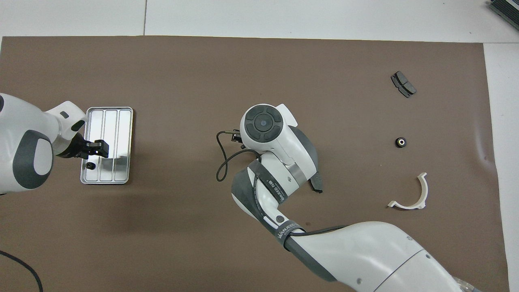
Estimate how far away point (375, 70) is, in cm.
92.0
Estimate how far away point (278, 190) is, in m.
0.515
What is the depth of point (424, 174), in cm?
86.0
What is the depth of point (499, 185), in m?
0.866
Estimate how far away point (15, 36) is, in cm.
93.4
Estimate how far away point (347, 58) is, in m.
0.926
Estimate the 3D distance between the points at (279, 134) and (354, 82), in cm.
53.9
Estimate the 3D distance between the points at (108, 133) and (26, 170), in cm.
38.1
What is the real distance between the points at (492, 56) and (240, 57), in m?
0.844
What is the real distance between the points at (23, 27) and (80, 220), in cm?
68.2
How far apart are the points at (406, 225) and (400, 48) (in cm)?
57.3
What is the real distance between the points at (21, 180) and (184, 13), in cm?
69.7
